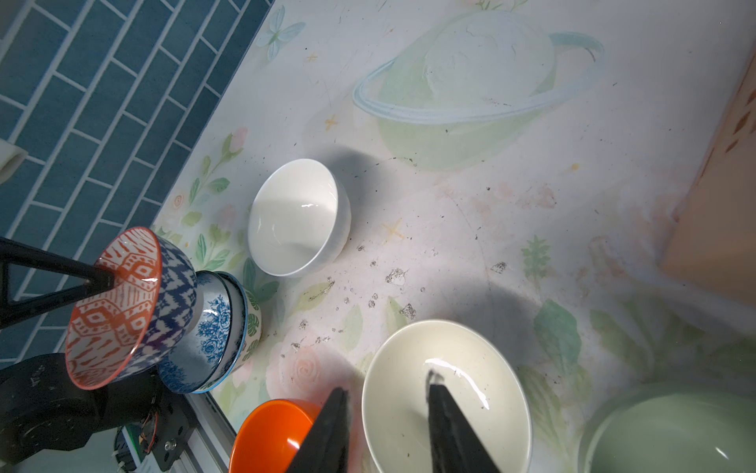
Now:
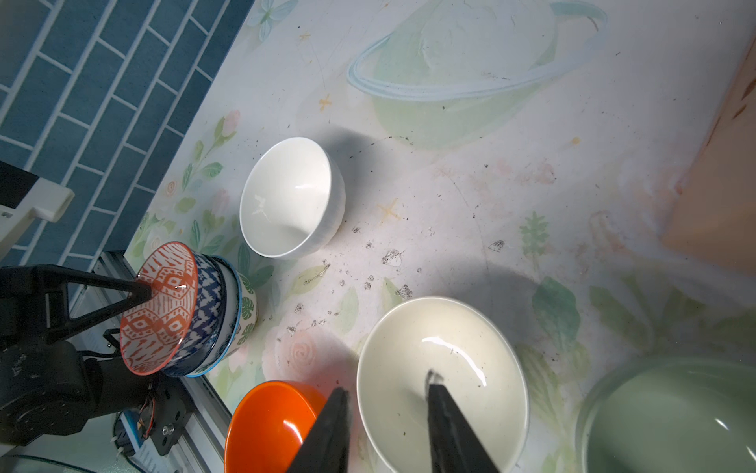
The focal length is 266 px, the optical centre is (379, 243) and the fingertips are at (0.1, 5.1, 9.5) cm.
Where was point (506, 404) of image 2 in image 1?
[509, 426]
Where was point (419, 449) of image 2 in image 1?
[423, 470]
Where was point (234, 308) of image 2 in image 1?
[240, 325]
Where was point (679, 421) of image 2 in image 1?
[680, 447]
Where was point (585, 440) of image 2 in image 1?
[588, 466]
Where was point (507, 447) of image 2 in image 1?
[512, 469]
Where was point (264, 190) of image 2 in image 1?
[272, 208]
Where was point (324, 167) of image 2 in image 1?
[330, 186]
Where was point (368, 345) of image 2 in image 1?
[373, 365]
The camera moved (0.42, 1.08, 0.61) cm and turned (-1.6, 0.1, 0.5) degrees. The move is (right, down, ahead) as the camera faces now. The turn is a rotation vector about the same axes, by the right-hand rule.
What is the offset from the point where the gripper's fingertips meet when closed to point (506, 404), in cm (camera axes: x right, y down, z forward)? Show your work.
In image 1: (509, 426)
Lens distortion: small, but non-square pixels can throw off triangulation
Estimated depth ≈ 18.4 cm
Right of the camera ≈ 8.8 cm
Down from the camera ≈ 10.3 cm
Offset = (right, down, depth) - fingertips = (8.8, 10.3, 18.4) - (0.1, 5.1, 9.5) = (8.7, 5.2, 8.9) cm
Is that point where the fingertips would close? no
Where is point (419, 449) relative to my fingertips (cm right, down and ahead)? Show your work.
In image 1: (423, 470)
Lens distortion: small
With the camera's turn undone = (423, 470) rotated by (1.6, -0.1, -0.5) degrees = (423, 457)
Shift in y = 457 - 449 = 8 px, too small to triangulate
Estimated depth ≈ 20.7 cm
Right of the camera ≈ 3.1 cm
Down from the camera ≈ 14.9 cm
Offset = (right, down, depth) - fingertips = (3.1, 14.9, 20.7) - (0.1, 5.1, 9.5) = (3.0, 9.8, 11.2) cm
Is that point where the fingertips would close? no
